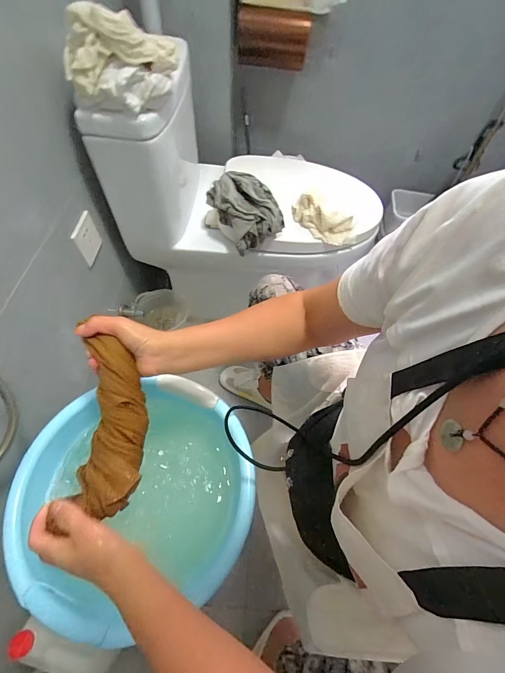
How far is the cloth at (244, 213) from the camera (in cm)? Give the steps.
Edge pixels: (212, 184), (275, 237)
Real span ≈ 21.2 cm
Span in pixels = sqrt((275 - 212)^2 + (237 - 184)^2) = 82 px
Focal length ≈ 310 px
Distance from the camera = focal length * real span / span in pixels = 310 * 21.2 / 82 = 80.1 cm
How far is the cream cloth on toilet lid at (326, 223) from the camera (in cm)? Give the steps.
Edge pixels: (293, 204), (352, 238)
Real span ≈ 17.5 cm
Span in pixels = sqrt((352 - 293)^2 + (238 - 204)^2) = 68 px
Distance from the camera = focal length * real span / span in pixels = 310 * 17.5 / 68 = 79.8 cm
